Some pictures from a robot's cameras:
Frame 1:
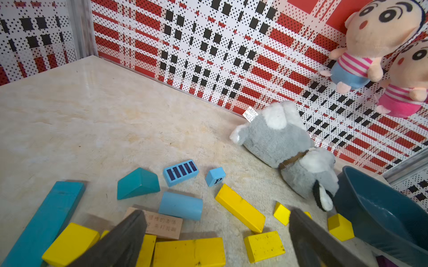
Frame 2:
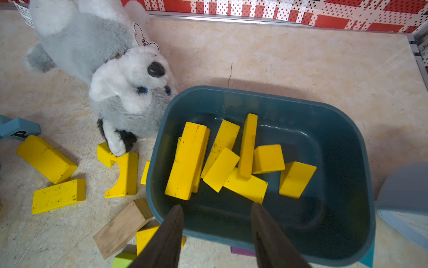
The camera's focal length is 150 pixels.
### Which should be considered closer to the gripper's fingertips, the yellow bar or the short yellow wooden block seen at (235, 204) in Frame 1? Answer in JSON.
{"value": "yellow bar"}

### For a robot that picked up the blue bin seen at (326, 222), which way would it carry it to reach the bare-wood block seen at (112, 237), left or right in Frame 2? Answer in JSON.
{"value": "left"}

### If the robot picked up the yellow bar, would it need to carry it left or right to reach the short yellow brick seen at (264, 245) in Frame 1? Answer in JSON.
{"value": "right"}

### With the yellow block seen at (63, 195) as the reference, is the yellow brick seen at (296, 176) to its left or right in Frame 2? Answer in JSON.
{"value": "right"}

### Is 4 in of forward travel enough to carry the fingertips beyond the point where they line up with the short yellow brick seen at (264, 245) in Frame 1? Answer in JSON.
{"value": true}

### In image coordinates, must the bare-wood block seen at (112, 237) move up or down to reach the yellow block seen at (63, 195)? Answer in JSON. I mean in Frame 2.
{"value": "up"}

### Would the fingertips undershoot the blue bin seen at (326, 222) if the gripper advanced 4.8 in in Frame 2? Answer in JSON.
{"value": false}

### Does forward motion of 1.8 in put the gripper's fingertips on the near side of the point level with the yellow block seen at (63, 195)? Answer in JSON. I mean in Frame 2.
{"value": true}

